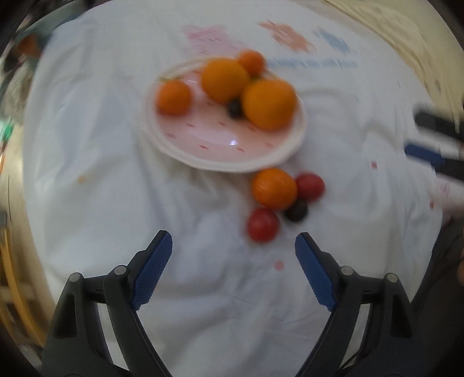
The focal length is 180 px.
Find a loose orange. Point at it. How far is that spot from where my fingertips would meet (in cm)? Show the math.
Where the fingertips would meet: pixel (232, 232), depth ≈ 13.1 cm
Loose orange: pixel (274, 188), depth ≈ 15.1 cm
Forward = object depth - fingertip depth = 15.1 - 13.1 = 2.0 cm
Right of the fingertips ≈ 3.6 cm
Down from the fingertips ≈ -3.2 cm
Straight-line distance = sqrt(forward^2 + right^2 + down^2) = sqrt(2.0^2 + 3.6^2 + (-3.2)^2) = 5.2 cm
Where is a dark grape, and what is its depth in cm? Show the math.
Location: (296, 210)
Edge pixels: (288, 219), (307, 203)
Size in pixels = sqrt((307 - 288)^2 + (219 - 203)^2) = 25 px
Physical size ≈ 2.4 cm
Depth = focal length * physical size / size in pixels = 180 * 2.4 / 25 = 17.3 cm
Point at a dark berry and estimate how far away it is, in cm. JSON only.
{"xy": [234, 108], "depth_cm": 19.3}
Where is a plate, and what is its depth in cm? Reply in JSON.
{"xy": [180, 151], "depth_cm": 16.0}
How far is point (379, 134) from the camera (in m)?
0.22
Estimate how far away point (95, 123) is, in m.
0.16
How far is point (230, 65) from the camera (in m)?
0.17
